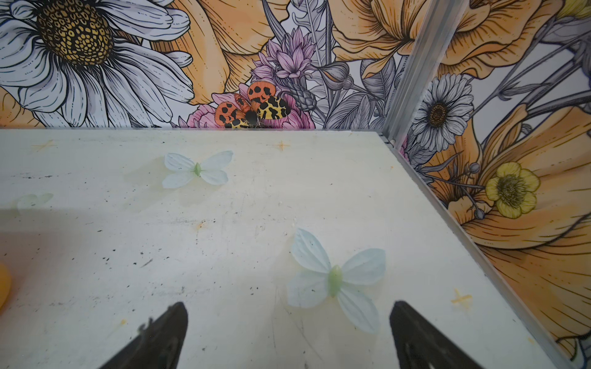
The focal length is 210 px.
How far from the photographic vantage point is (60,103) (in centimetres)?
37.1

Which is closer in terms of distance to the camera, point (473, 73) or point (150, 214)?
point (150, 214)

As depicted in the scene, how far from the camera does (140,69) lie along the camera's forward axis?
350 mm

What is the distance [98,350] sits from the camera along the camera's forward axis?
156 millimetres

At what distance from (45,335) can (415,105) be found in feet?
1.877

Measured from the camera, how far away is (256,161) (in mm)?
332

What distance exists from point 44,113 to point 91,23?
0.198 m

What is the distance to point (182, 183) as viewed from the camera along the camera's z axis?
0.288 m

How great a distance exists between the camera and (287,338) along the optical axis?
0.170 metres

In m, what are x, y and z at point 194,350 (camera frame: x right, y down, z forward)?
(-0.074, 0.114, 0.161)

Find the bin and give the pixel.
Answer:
(4, 284)

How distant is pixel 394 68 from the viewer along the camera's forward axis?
397 mm

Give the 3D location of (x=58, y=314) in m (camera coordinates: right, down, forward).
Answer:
(-0.192, 0.094, 0.171)

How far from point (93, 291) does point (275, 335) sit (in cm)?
16.7

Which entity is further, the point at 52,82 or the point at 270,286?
the point at 52,82

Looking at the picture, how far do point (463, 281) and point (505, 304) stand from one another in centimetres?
3.6

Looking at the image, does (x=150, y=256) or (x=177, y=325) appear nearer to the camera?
(x=177, y=325)

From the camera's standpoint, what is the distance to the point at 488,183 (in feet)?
0.950
